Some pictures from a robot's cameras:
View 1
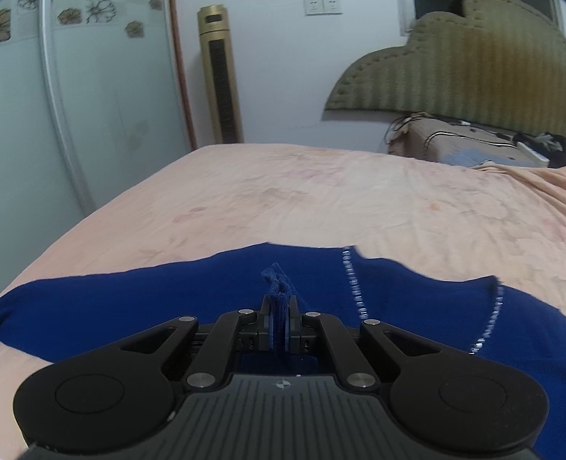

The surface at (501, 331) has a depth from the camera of 176 mm.
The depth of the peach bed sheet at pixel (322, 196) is 410 mm.
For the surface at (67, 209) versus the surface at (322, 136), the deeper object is the surface at (322, 136).
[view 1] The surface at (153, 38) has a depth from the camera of 974 mm.
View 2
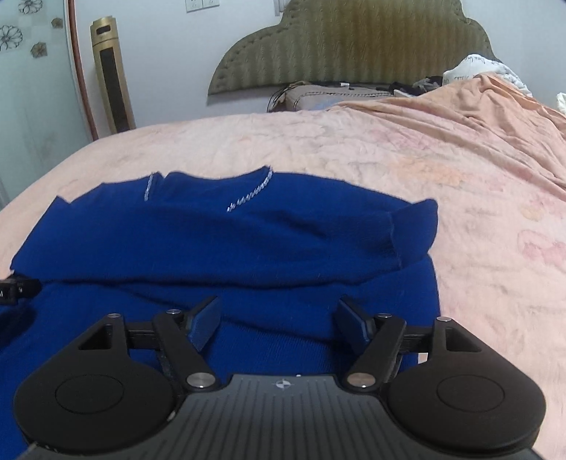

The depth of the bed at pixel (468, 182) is 291 mm.
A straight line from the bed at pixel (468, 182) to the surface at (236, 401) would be 363 mm long.
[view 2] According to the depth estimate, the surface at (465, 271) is 186 mm from the camera.
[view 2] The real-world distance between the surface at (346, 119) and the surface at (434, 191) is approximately 319 mm.
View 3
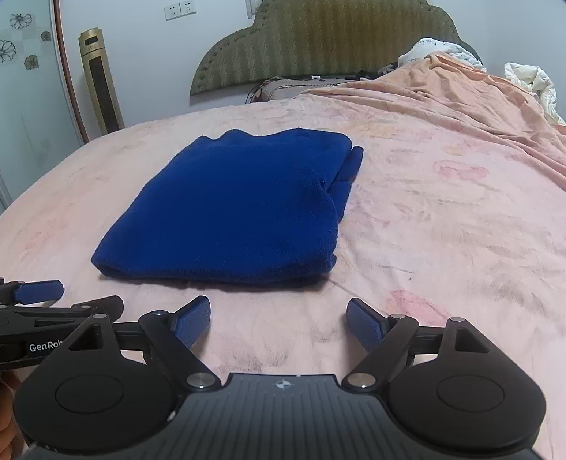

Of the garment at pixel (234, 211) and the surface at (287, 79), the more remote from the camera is the surface at (287, 79).
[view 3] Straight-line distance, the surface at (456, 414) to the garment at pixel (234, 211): 206 mm.
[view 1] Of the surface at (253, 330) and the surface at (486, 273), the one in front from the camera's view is the surface at (253, 330).
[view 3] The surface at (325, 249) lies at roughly 169 mm from the camera.
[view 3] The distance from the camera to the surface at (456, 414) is 39 mm.
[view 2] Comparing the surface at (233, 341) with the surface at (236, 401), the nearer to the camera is the surface at (236, 401).
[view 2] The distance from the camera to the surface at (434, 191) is 278 mm.
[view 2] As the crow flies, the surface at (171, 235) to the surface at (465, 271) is 254 mm.
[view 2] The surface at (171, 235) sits 229 mm from the camera.
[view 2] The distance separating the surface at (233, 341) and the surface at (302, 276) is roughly 64 mm.
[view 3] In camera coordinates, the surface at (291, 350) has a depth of 149 mm.
